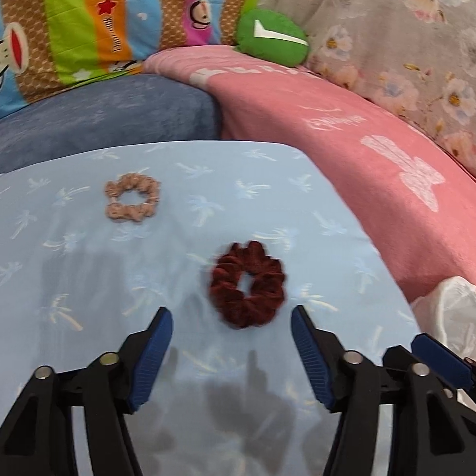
Q: Would it be false to say the dark red velvet scrunchie at column 257, row 309 is to the left of the tan dotted scrunchie at column 142, row 183 from the camera's view?
A: yes
Q: If columns are counted from the image's right edge, is the tan dotted scrunchie at column 142, row 183's column number minus the dark red velvet scrunchie at column 257, row 309's positive or negative?
A: positive
